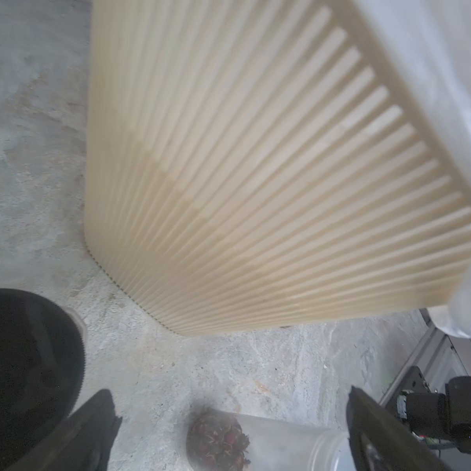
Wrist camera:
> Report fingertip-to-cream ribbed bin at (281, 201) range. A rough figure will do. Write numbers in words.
Sixty-nine millimetres.
